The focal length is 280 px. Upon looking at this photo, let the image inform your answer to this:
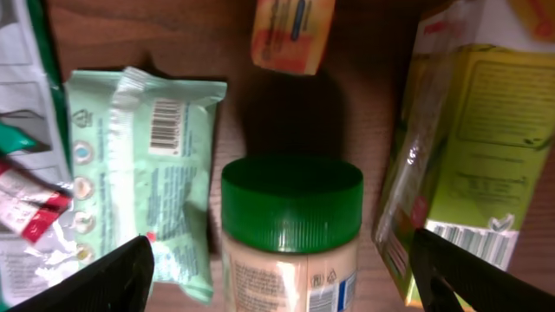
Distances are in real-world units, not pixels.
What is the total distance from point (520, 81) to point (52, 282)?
0.261m

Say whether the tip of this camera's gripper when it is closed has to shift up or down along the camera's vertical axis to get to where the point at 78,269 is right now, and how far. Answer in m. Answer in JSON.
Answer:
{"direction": "down", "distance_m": 0.030}

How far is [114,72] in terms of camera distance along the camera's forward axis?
0.152 m

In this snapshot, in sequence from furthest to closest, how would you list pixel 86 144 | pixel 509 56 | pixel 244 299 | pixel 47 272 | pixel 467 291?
pixel 47 272, pixel 86 144, pixel 244 299, pixel 509 56, pixel 467 291

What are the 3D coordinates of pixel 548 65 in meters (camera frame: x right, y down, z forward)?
(0.094, -0.031, 0.096)

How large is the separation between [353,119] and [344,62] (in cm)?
3.1

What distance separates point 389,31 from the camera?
0.483 ft

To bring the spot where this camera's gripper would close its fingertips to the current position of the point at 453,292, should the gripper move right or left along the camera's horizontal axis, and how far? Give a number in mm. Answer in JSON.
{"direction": "right", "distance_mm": 47}

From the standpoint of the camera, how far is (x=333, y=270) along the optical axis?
11.1 centimetres

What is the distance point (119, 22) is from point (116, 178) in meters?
0.084

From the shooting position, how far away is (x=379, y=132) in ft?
0.525

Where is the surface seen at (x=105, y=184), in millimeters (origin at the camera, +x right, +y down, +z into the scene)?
(-87, 15, 144)

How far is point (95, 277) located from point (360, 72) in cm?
14.5

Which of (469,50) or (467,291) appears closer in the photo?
(467,291)

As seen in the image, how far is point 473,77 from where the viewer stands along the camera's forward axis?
0.099 m

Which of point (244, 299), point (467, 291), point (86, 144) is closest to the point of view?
point (467, 291)

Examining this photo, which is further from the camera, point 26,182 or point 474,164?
point 26,182

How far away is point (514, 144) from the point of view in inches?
4.03

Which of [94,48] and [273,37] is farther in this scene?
[94,48]

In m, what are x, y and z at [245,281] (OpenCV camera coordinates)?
(-0.012, 0.052, 0.115)

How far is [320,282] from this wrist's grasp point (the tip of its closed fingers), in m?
0.029

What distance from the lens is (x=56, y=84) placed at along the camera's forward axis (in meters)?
0.155

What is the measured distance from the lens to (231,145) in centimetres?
16.5

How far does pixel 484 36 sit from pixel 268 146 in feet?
0.356

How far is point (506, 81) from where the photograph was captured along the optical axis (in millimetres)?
98

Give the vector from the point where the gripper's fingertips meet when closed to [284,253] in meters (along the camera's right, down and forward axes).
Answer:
(0.004, 0.003, 0.012)
